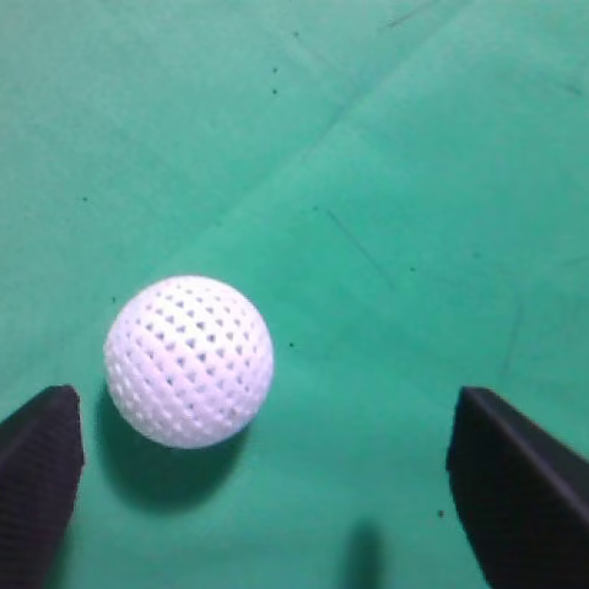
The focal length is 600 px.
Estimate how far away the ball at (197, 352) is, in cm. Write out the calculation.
True size: about 3.8 cm
Opposite edges: (128, 422), (250, 300)
Size in the image = sqrt((250 - 128)^2 + (422 - 300)^2) = 173 px
Distance from the camera = focal length * true size / size in the image = 600 * 3.8 / 173 = 13.2 cm
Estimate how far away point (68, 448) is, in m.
0.111
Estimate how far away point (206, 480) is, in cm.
16.6
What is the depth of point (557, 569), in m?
0.083
